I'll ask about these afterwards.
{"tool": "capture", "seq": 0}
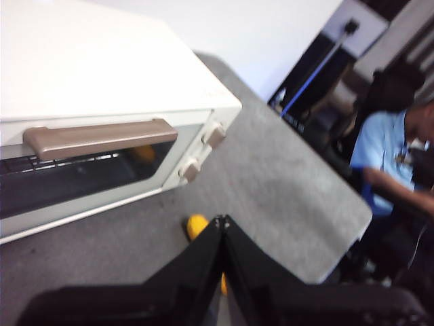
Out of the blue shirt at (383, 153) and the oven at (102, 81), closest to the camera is the oven.
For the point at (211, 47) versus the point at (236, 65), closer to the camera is the point at (211, 47).
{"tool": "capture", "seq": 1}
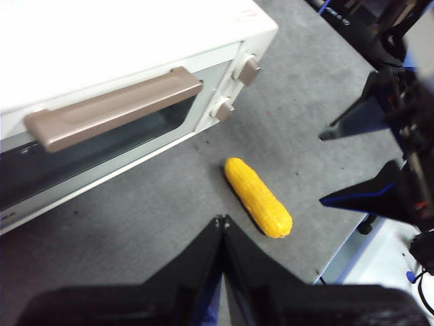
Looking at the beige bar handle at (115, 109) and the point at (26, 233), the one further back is the point at (26, 233).
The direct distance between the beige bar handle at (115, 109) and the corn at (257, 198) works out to 10 inches.
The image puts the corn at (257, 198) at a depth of 17 inches.
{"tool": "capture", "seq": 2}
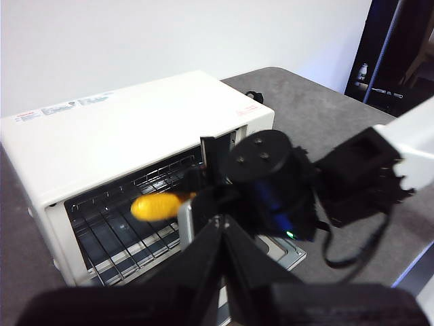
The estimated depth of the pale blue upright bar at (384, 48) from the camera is 62 inches.
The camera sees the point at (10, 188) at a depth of 24 inches.
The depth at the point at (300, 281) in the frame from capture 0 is 3 inches.
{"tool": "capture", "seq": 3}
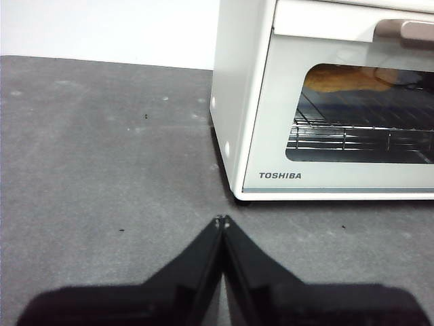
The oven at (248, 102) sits 9 inches from the camera.
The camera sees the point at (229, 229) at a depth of 4 inches.
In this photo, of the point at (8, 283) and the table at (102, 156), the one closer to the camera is the point at (8, 283).
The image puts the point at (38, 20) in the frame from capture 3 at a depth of 24 inches.
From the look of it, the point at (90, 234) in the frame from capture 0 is 16 inches from the camera.
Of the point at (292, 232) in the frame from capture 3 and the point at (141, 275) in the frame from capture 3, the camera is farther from the point at (292, 232) in the frame from capture 3.
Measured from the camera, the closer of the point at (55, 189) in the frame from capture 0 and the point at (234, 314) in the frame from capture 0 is the point at (234, 314) in the frame from capture 0.
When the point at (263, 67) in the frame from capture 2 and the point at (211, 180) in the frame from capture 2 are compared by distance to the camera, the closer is the point at (211, 180) in the frame from capture 2.
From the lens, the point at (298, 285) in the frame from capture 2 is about 2 inches away.
